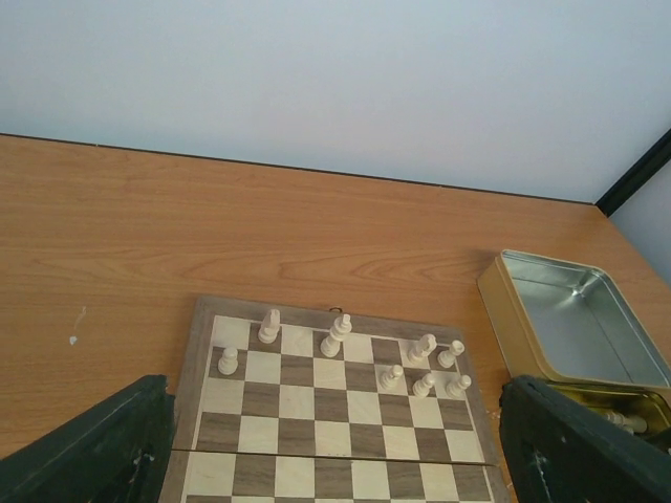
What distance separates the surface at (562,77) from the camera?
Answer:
62.9cm
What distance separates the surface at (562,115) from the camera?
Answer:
68.6cm
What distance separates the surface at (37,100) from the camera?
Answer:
50.5cm
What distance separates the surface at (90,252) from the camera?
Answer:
42.1cm
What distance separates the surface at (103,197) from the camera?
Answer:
47.6cm
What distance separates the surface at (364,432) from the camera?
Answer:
35.0cm
